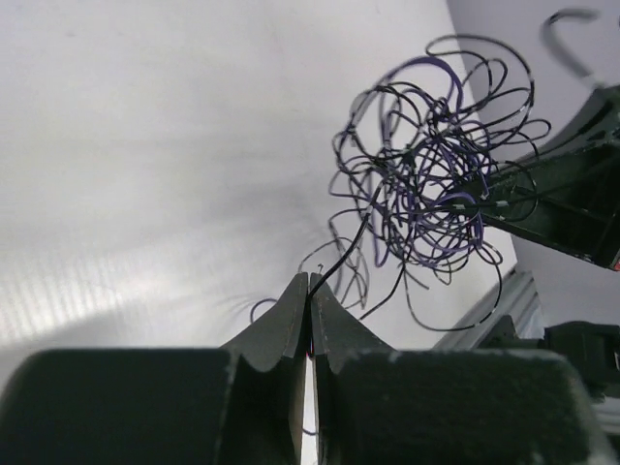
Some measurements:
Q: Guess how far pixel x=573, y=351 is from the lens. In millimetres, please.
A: 436 millimetres
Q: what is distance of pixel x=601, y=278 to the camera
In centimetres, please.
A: 69.1 centimetres
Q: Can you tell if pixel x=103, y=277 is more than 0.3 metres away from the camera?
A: No
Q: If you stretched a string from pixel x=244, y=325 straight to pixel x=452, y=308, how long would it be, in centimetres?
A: 32.3 centimetres
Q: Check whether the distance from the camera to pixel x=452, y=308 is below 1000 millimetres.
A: Yes
